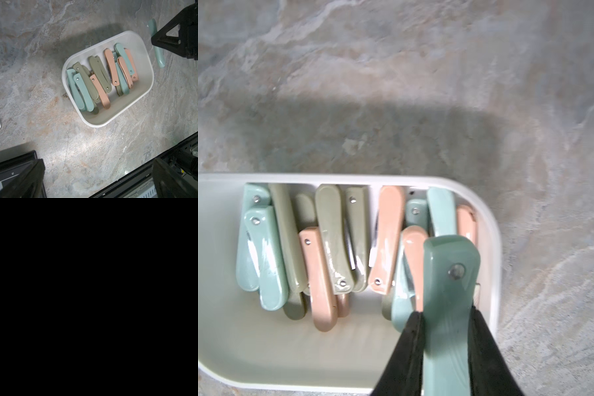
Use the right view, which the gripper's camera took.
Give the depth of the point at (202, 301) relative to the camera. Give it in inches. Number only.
9.1

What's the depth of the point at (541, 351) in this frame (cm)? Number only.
22.6

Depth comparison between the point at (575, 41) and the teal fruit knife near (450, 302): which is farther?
point at (575, 41)

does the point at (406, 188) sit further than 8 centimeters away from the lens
Yes

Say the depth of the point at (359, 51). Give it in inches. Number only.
7.5

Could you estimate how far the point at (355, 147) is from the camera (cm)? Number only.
21.0

